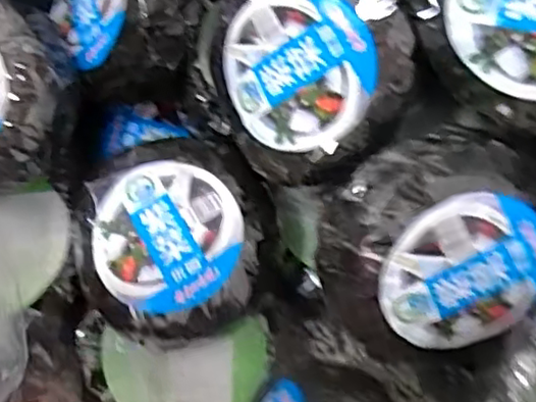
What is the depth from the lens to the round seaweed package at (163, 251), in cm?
58.9
